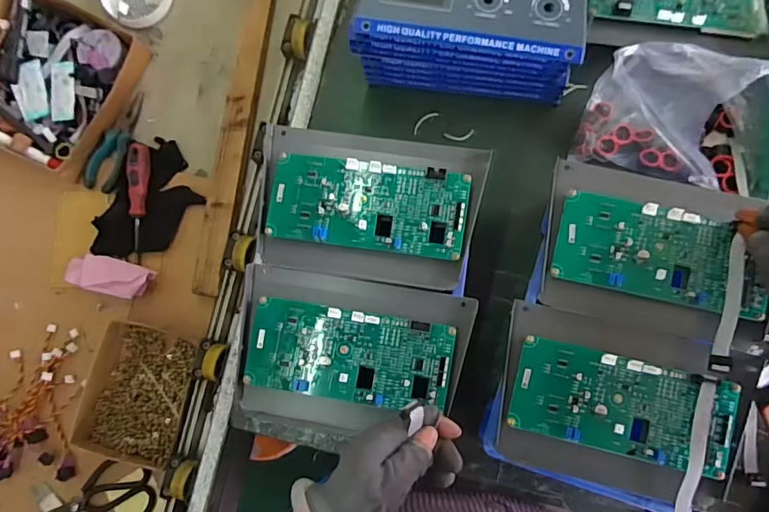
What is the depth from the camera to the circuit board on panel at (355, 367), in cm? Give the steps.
Edge pixels: (242, 347), (459, 380)
True size across the view ≈ 21.3 cm
Apparent size = √((459 - 242)² + (380 - 347)²) = 219 px
Focal length ≈ 490 px
Depth = focal length · true size / apparent size = 490 · 21.3 / 219 = 47.7 cm
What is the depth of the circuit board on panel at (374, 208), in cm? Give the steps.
Edge pixels: (262, 196), (475, 222)
True size across the view ≈ 21.9 cm
Apparent size = √((475 - 262)² + (222 - 196)²) = 215 px
Depth = focal length · true size / apparent size = 490 · 21.9 / 215 = 49.9 cm
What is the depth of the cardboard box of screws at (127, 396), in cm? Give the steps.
Edge pixels: (153, 328), (116, 458)
True size across the view ≈ 17.8 cm
Apparent size = √((153 - 116)² + (458 - 328)²) = 135 px
Depth = focal length · true size / apparent size = 490 · 17.8 / 135 = 64.6 cm
